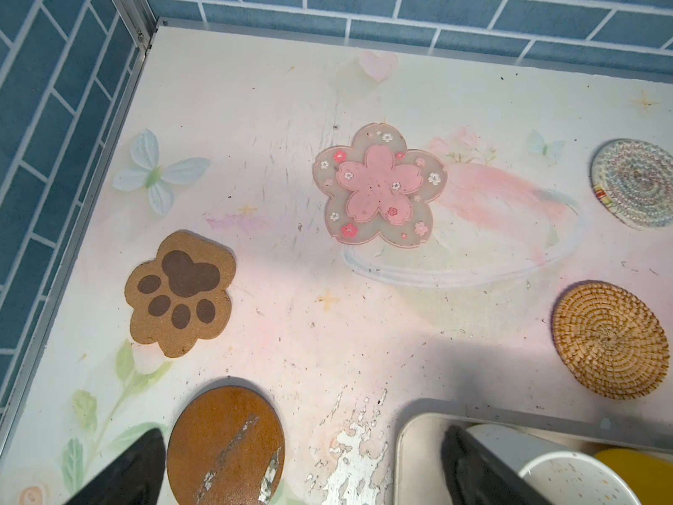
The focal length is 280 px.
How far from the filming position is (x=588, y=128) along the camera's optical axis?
1.301 feet

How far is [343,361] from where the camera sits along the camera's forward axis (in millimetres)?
285

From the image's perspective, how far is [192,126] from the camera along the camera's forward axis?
35.1 cm

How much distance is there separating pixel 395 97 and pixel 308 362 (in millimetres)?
328

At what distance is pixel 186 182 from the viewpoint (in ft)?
1.072

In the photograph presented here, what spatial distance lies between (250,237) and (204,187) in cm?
8.5

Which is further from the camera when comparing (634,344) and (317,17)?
(317,17)

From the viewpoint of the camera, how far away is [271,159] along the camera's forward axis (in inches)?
13.61

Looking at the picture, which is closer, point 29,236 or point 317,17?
point 29,236

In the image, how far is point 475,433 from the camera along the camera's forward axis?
249 mm

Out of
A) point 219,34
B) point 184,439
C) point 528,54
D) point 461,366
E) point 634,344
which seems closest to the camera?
point 184,439

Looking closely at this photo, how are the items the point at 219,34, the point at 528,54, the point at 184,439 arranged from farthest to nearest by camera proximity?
the point at 528,54 > the point at 219,34 > the point at 184,439

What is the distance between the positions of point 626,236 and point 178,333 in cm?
49.8

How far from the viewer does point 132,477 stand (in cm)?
6.5

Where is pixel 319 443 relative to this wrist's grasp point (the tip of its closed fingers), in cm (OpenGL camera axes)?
(-0.6, -11.6, -17.0)

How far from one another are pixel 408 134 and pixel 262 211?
0.664 ft

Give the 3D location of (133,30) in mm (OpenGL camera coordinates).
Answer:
(-304, 311, -406)

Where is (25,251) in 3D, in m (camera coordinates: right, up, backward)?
(-0.364, 0.003, -0.291)

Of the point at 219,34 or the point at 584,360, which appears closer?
the point at 584,360

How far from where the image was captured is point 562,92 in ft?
1.347

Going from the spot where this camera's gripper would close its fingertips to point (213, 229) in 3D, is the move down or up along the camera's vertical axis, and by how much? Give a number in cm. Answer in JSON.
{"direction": "up", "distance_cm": 7.9}

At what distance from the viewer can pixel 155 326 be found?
0.897 feet

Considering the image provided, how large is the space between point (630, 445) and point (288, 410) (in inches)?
12.35

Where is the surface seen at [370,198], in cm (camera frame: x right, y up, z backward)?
(3.8, 5.8, -34.0)

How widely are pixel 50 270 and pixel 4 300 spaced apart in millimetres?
53

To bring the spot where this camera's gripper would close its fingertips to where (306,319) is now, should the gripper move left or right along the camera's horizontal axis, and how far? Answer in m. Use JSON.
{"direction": "left", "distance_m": 0.022}

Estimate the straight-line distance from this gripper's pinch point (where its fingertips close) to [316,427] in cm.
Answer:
20.2
